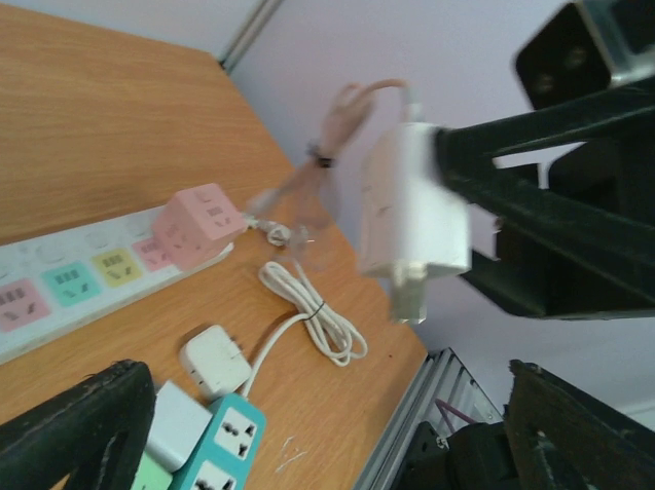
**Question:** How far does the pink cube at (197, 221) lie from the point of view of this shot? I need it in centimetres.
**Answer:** 37 centimetres

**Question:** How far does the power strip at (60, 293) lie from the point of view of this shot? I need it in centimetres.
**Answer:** 31 centimetres

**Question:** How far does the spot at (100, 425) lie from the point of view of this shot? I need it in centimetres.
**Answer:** 7 centimetres

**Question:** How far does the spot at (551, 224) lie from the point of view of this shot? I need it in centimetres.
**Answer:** 11 centimetres

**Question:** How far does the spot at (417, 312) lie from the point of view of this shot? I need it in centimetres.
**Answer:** 12 centimetres

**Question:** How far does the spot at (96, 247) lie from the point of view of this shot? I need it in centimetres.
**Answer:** 35 centimetres

